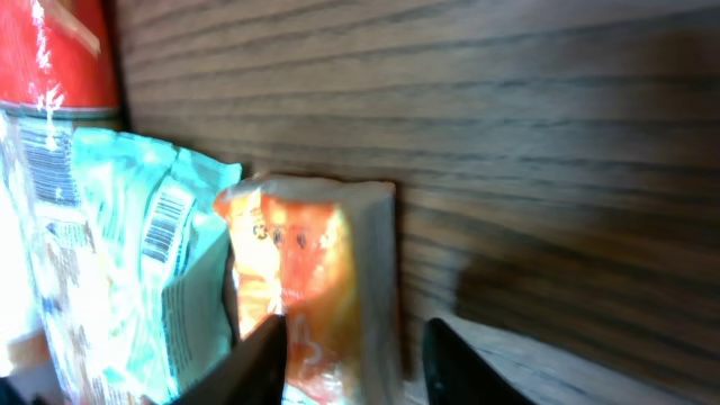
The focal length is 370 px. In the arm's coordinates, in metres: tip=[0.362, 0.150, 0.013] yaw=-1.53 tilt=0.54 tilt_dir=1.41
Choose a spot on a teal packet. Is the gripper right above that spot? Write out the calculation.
Teal packet: at (151, 183)
Spot straight below the gripper: (355, 335)
Error right in the image ~ -0.089 m
Error up in the image ~ 0.027 m
Image right, in the arm's axes = (cos(yaw), sin(yaw)) = (cos(-1.53), sin(-1.53)) = (0.041, -0.999)
Image up, in the arm's axes = (-sin(yaw), cos(yaw)) = (0.999, 0.041)
Move = error right * image right + error up * image up = -0.089 * (0.041, -0.999) + 0.027 * (0.999, 0.041) = (0.023, 0.090) m
Target = tip + move = (0.362, 0.150) + (0.023, 0.090) = (0.385, 0.240) m
Distance to move = sqrt(0.023**2 + 0.090**2) = 0.093 m
Lined up (within 0.02 m)? 0.093 >= 0.02, so no
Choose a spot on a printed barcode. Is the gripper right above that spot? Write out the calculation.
Printed barcode: at (171, 207)
Spot straight below the gripper: (355, 335)
Error right in the image ~ -0.077 m
Error up in the image ~ 0.020 m
Image right, in the arm's axes = (cos(yaw), sin(yaw)) = (cos(-1.53), sin(-1.53)) = (0.041, -0.999)
Image up, in the arm's axes = (-sin(yaw), cos(yaw)) = (0.999, 0.041)
Move = error right * image right + error up * image up = -0.077 * (0.041, -0.999) + 0.020 * (0.999, 0.041) = (0.017, 0.078) m
Target = tip + move = (0.362, 0.150) + (0.017, 0.078) = (0.379, 0.228) m
Distance to move = sqrt(0.017**2 + 0.078**2) = 0.080 m
Lined up (within 0.02 m)? 0.080 >= 0.02, so no
